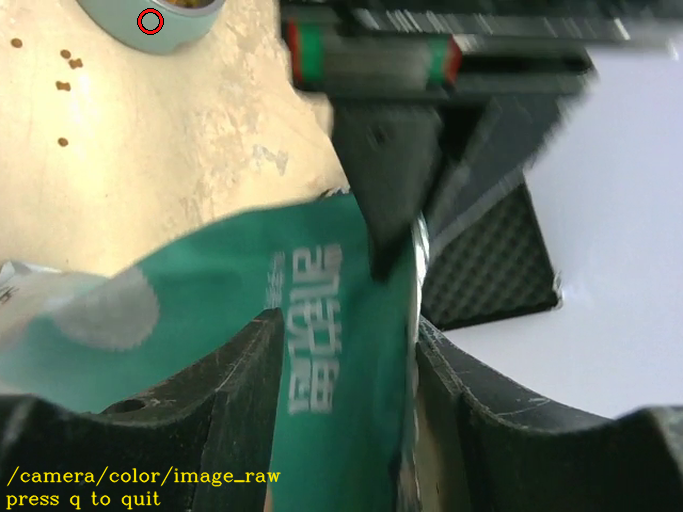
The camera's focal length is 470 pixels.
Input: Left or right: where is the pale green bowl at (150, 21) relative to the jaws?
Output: Left, judging by the image.
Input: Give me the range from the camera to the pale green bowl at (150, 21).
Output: It's roughly 40.4 cm from the lens.
